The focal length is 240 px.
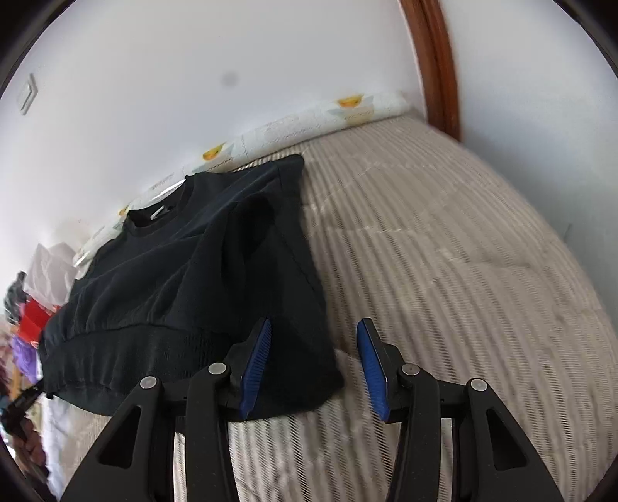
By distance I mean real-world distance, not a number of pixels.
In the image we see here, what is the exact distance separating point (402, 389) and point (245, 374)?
0.055 m

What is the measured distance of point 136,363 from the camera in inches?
5.58

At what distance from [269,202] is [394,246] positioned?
4.36 inches

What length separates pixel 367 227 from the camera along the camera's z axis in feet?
0.649

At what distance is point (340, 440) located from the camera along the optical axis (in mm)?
105

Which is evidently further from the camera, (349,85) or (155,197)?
(155,197)

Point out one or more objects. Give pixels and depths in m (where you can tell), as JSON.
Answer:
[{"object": "striped bed", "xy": [443, 251], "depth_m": 0.160}, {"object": "sweatshirt", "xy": [185, 270]}, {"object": "rolled patterned cloth", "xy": [309, 123], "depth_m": 0.333}]

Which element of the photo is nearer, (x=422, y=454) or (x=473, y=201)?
(x=422, y=454)

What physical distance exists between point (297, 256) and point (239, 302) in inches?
2.04

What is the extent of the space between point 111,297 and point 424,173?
353 mm

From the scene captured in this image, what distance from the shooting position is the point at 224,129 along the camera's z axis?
0.339 m

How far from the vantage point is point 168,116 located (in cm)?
29.4

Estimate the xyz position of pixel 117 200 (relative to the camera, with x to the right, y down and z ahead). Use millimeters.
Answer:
(-434, -136, 378)

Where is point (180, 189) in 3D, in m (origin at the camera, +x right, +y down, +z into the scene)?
(-0.224, -0.122, 0.341)

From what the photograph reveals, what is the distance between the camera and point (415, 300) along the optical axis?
14.5 cm

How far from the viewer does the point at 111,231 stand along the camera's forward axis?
0.382m

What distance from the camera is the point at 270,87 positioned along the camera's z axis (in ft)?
0.984

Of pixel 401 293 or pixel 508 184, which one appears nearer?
pixel 401 293
